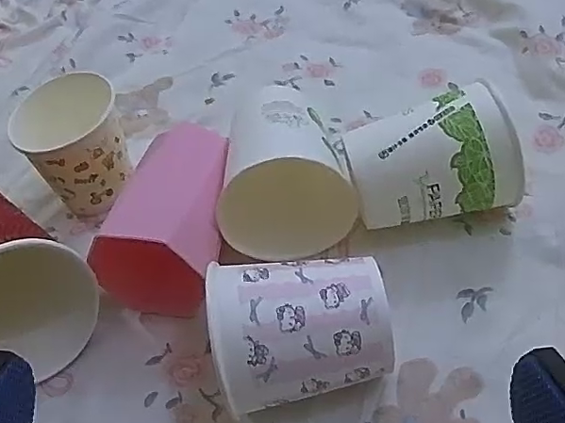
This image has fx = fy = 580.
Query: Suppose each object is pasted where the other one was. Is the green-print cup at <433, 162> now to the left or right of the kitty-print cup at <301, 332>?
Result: left
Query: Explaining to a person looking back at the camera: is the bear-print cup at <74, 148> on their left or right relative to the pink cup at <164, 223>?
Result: right
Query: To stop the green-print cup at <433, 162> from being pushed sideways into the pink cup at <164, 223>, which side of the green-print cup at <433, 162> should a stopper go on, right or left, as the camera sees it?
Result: left
